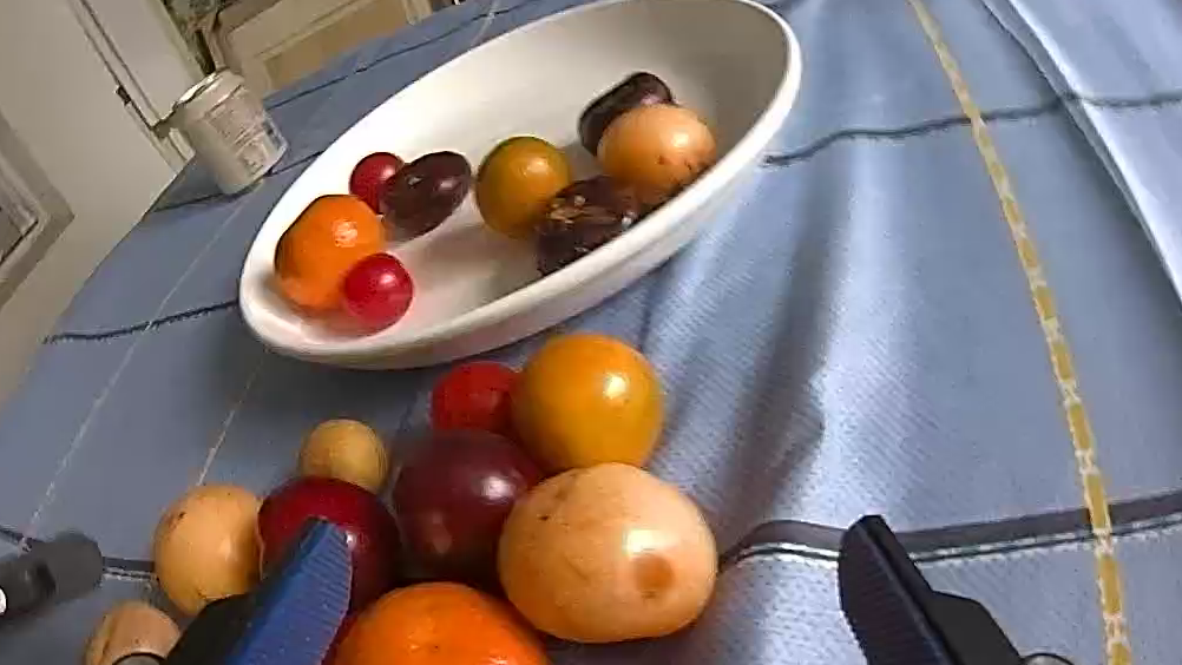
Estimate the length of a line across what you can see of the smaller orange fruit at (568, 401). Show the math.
Real span ≈ 3.7 cm
Edges: (511, 406), (662, 395)
Span in the image = √((662 - 511)² + (406 - 395)²) = 151 px
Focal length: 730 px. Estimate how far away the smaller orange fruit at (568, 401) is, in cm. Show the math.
Distance = focal length · real span / span in the image = 730 · 3.7 / 151 = 17.9 cm
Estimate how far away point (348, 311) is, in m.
0.259
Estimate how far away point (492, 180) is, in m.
0.252
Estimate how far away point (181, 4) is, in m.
1.397
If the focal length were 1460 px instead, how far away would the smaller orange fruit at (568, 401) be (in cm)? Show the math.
Distance = focal length · real span / span in the image = 1460 · 3.7 / 151 = 35.8 cm
